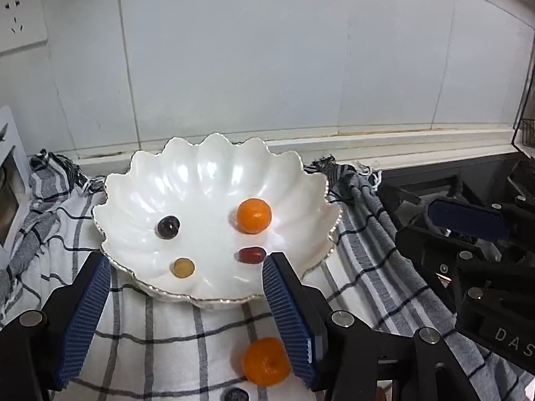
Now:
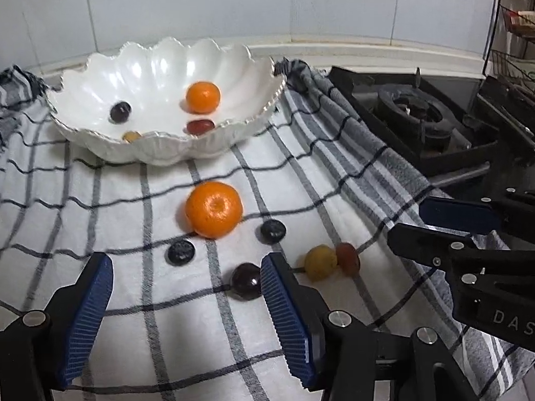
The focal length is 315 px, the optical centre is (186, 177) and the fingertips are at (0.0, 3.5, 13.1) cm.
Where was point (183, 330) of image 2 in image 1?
out of view
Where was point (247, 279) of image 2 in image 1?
out of view
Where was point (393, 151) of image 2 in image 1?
[432, 292]
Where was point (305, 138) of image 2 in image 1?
[351, 267]
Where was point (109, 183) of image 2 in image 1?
[162, 314]
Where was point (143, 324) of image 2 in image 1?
out of view
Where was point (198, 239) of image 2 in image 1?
[251, 384]
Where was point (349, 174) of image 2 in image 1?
[388, 313]
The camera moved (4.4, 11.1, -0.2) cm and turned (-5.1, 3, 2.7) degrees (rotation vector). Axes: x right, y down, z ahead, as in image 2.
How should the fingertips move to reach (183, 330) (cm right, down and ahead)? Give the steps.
Match in image 1: out of view, so can't triangulate
Estimated depth: about 19.9 cm
Right of the camera: about -0.2 cm
Down from the camera: about 10.6 cm
From the fingertips = (right, down, depth) - fingertips = (-0.2, 10.6, 19.9) - (0.0, 3.5, 13.1) = (-0.2, 7.1, 6.8) cm
Would the fingertips close on that exact spot? no
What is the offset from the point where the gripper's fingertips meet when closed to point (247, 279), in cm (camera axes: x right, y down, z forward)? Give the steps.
Match in image 1: out of view, so can't triangulate
Estimated depth: about 20.5 cm
Right of the camera: about 4.2 cm
Down from the camera: about 7.0 cm
From the fingertips = (right, down, depth) - fingertips = (4.2, 7.0, 20.5) - (0.0, 3.5, 13.1) = (4.2, 3.5, 7.4) cm
Would the fingertips close on that exact spot? no
